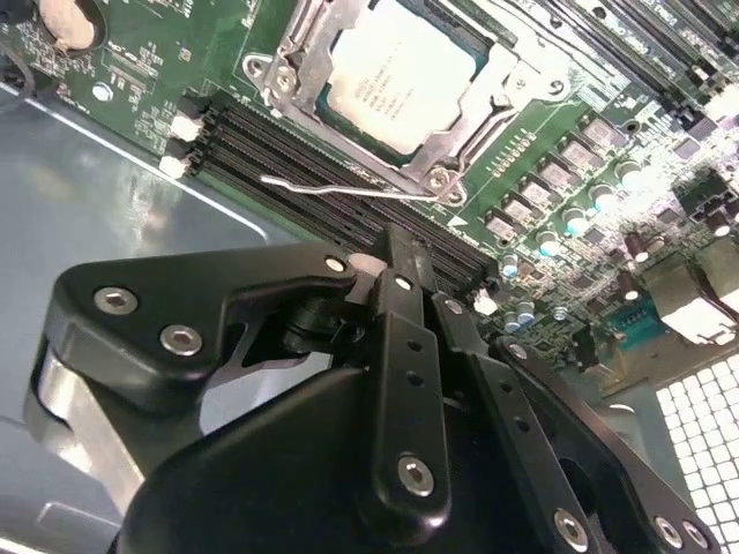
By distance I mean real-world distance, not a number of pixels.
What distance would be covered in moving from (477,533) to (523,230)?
0.158 metres

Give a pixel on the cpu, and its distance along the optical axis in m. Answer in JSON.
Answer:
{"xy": [393, 75], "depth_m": 0.161}

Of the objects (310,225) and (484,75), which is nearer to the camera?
(484,75)

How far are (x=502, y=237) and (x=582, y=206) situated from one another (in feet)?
0.116

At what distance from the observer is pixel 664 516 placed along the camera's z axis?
81 mm

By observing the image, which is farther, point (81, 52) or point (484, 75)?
point (81, 52)

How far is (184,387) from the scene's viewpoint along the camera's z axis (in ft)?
0.220

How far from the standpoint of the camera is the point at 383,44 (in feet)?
0.507

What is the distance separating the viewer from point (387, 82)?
0.163 m

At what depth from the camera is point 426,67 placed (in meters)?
0.157

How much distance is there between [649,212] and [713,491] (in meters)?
0.107

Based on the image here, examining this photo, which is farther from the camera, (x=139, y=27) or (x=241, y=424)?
(x=139, y=27)

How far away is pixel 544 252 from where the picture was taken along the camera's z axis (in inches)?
7.82

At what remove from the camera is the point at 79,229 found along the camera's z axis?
6.78 inches

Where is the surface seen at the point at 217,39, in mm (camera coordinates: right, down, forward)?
(-56, -88, 170)

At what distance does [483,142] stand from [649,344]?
0.424 feet

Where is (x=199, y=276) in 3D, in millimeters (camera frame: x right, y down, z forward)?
(-31, 0, 84)

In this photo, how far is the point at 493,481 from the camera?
76 millimetres
